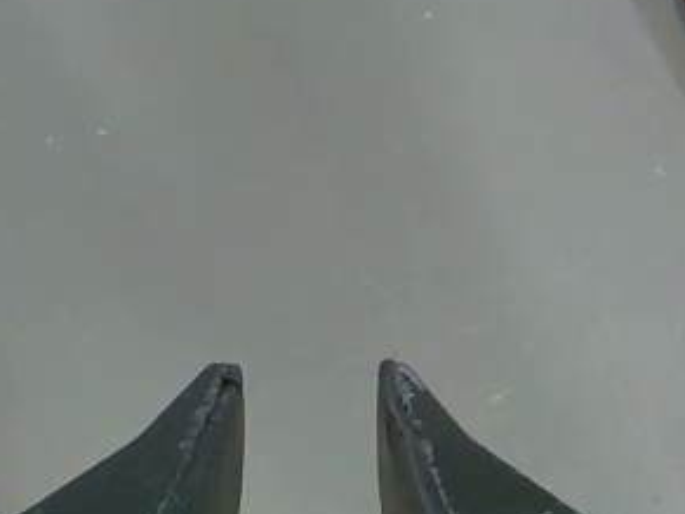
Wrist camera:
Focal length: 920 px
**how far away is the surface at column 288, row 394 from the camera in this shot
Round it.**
11 inches

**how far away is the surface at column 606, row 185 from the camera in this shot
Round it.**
13 inches

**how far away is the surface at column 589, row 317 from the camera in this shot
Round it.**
12 inches

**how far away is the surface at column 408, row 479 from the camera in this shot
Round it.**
4 inches

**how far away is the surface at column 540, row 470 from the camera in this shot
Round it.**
12 inches

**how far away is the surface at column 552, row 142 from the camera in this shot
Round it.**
12 inches

